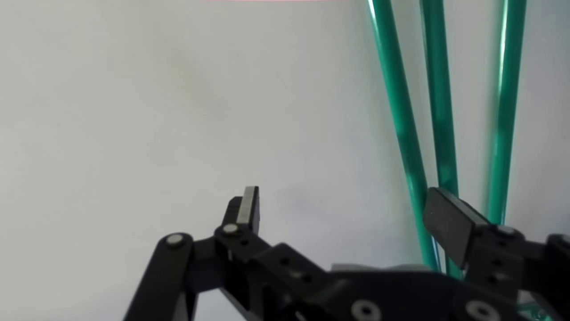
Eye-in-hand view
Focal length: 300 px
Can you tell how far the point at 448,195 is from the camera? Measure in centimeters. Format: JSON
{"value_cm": 14.3}
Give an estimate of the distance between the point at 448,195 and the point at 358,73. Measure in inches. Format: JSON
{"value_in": 2.8}
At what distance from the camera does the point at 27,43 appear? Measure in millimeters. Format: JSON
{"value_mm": 142}
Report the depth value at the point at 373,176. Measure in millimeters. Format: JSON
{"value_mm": 174}
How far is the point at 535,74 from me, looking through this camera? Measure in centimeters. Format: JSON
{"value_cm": 15.2}
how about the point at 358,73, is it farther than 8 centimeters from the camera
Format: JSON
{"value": true}
